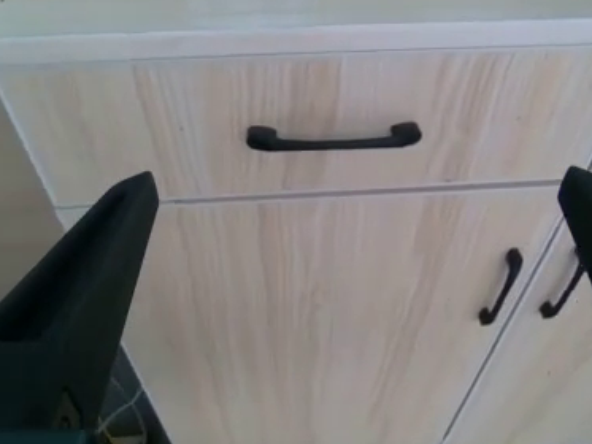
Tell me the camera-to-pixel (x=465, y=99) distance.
39.8 cm.
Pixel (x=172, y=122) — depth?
38.5 cm.
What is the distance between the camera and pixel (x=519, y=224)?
53.4 cm.
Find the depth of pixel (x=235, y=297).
57.4 cm.
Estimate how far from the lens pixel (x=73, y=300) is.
8.6 cm.
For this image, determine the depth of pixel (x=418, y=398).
83.2 cm.
